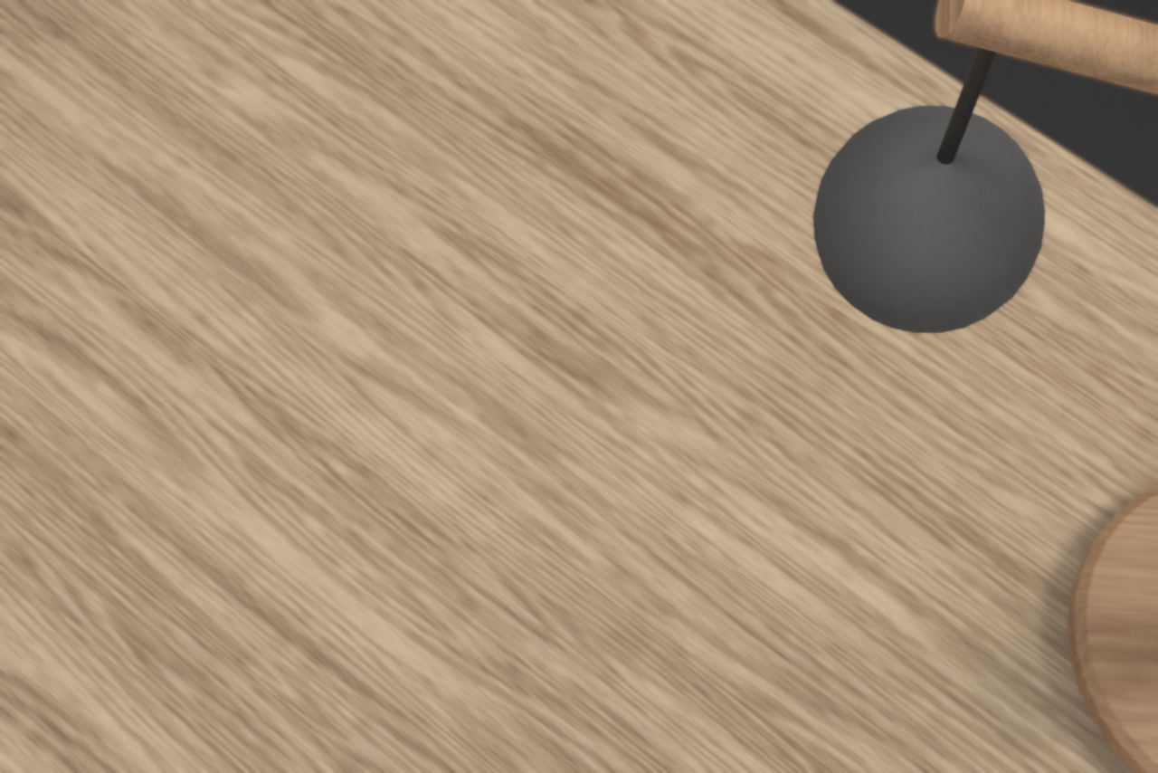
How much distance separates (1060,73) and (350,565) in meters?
1.021

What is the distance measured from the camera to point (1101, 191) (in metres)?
0.611

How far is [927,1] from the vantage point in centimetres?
142.1

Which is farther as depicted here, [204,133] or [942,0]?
[204,133]

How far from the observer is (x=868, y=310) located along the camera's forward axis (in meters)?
0.307

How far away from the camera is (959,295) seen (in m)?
0.296

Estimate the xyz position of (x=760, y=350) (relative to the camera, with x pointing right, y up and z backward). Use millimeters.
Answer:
(64, 13, -584)

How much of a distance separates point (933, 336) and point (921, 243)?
0.302 meters

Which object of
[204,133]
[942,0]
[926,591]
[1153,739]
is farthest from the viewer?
[204,133]

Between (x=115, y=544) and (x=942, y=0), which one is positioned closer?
(x=942, y=0)

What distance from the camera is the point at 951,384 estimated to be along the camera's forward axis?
57.9 centimetres

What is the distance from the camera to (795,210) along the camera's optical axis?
0.608 m

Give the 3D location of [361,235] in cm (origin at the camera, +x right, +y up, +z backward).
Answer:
(-8.0, 5.5, -60.3)

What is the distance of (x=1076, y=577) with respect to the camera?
546 mm

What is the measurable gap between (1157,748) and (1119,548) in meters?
0.065

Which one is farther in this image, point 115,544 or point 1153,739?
point 115,544

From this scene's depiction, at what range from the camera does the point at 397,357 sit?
58.3 cm

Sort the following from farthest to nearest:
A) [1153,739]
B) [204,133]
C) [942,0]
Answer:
[204,133], [1153,739], [942,0]

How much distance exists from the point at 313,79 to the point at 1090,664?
351 mm

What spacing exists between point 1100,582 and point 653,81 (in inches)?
9.75

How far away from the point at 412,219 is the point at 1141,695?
0.299m

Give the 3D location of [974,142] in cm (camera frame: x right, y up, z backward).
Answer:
(7.1, 4.4, -29.5)

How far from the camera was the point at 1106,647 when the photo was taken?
1.727ft
